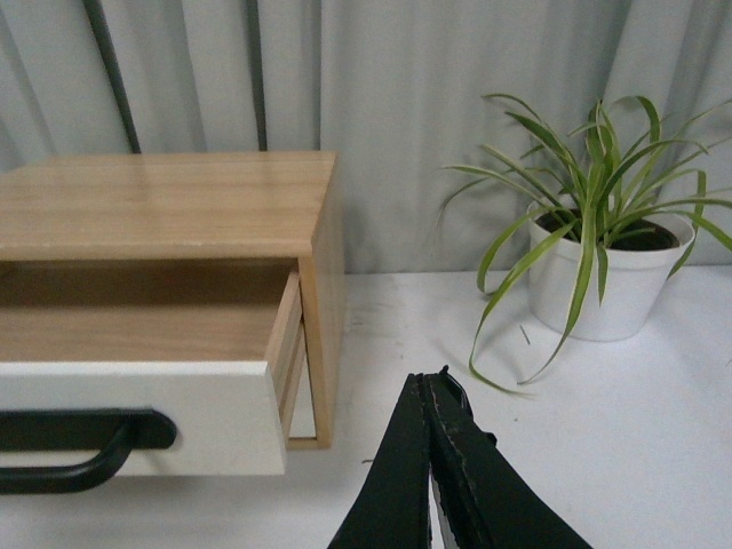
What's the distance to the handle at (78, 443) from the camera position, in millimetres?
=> Looks like 233 millimetres.
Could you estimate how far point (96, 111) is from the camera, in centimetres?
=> 54.0 centimetres from the camera.
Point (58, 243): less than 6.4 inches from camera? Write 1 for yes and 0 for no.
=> 0
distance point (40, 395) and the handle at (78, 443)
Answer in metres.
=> roughly 0.032 metres
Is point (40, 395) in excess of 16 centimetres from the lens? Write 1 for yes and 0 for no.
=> 1
